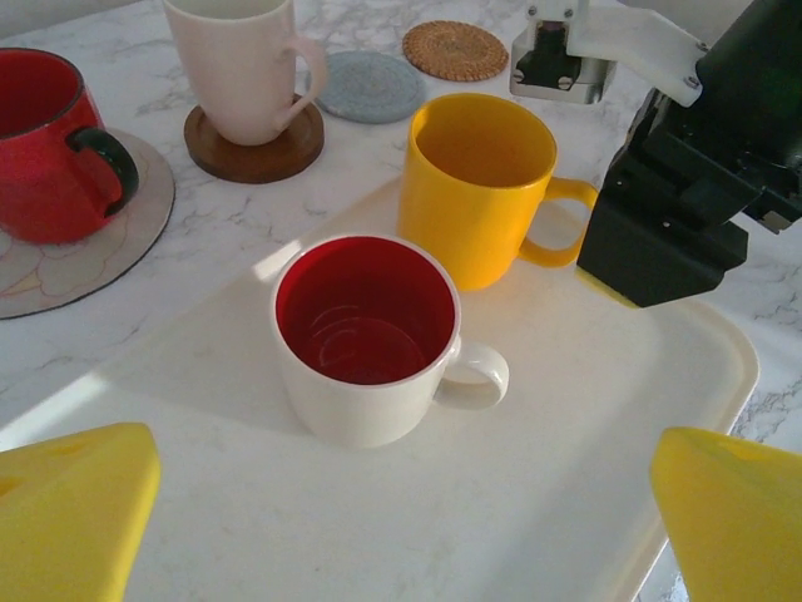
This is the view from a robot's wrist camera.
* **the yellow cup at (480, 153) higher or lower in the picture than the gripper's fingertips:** Higher.
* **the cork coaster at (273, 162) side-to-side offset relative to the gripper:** Left by 10.2 cm.
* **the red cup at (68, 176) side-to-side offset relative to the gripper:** Left by 19.7 cm.
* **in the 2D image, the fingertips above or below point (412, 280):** Below.
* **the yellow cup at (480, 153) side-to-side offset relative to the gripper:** Right by 4.6 cm.
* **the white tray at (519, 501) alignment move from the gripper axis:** Right by 5.9 cm, then down by 14.3 cm.
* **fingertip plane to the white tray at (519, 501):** 10.1 cm.
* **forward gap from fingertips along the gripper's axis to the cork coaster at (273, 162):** 30.5 cm.
